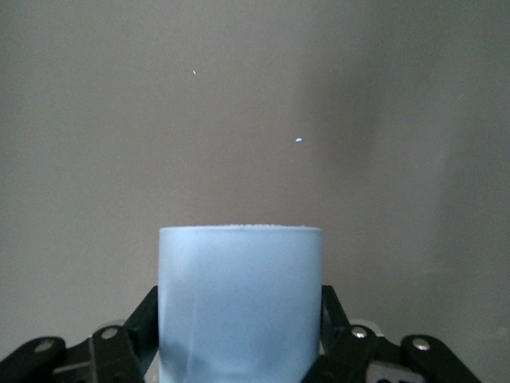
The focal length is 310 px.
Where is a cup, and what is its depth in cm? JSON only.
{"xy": [240, 287], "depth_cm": 10.5}
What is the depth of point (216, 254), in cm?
10.6
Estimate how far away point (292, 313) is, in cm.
11.1
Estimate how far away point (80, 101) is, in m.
0.398
